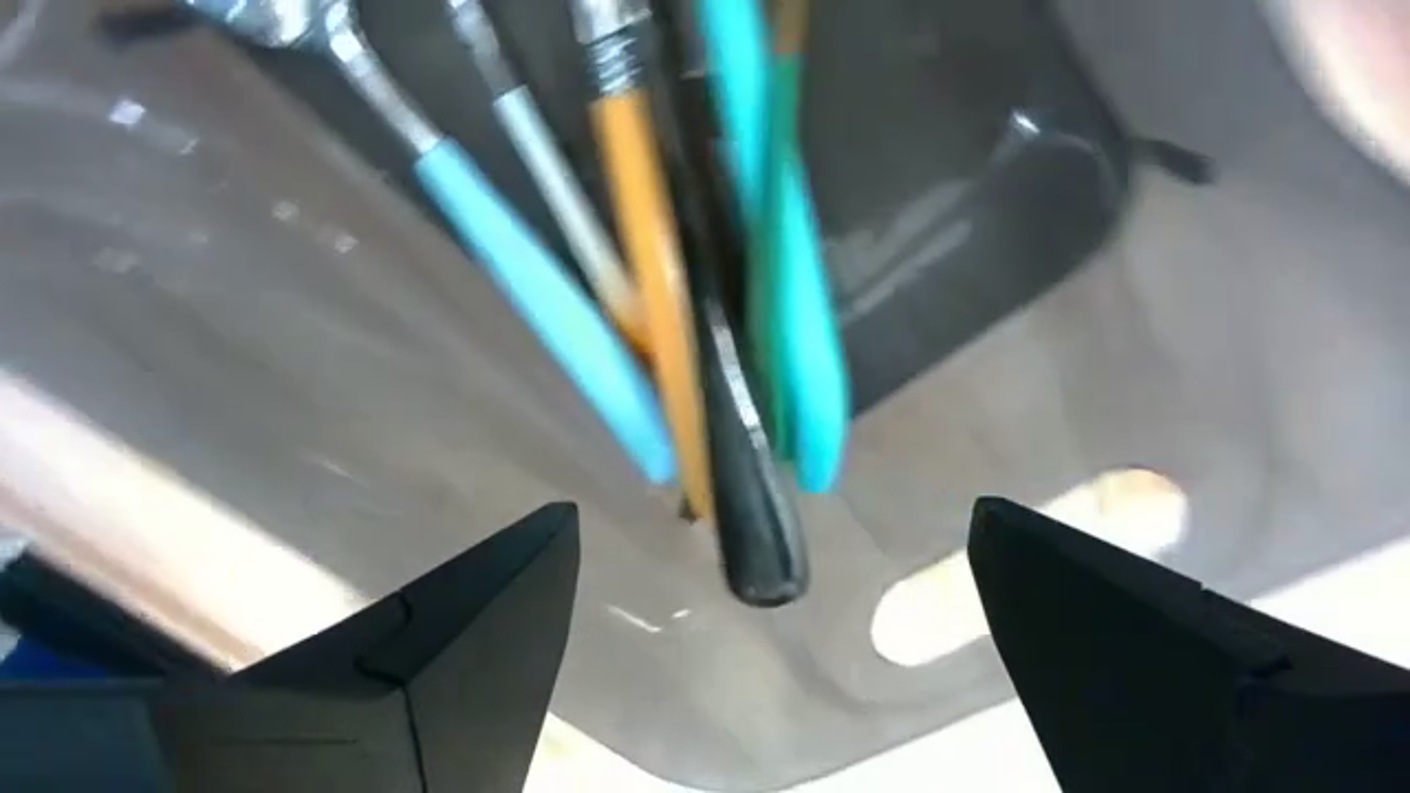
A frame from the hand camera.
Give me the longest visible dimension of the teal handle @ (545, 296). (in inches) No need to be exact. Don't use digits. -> three inches
